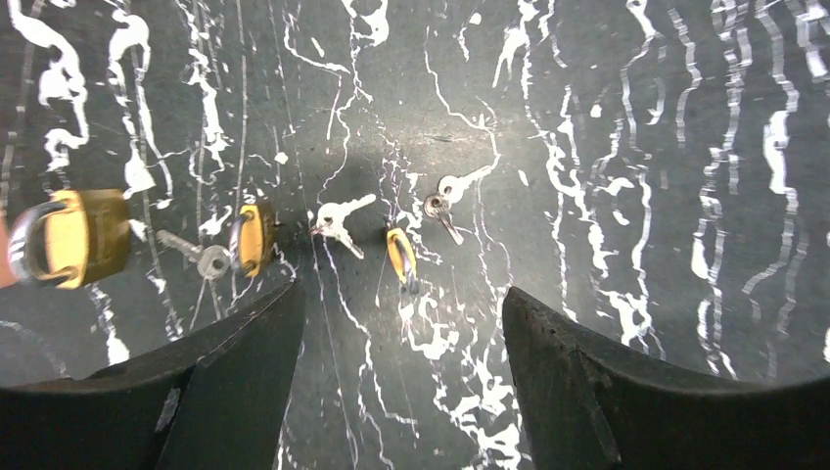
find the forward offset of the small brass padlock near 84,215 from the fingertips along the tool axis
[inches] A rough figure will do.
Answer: 2 in
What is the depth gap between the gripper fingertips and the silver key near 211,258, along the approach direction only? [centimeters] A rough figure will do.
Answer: 7 cm
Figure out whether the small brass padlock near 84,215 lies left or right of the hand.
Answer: Left
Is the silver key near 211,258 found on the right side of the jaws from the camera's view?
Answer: No
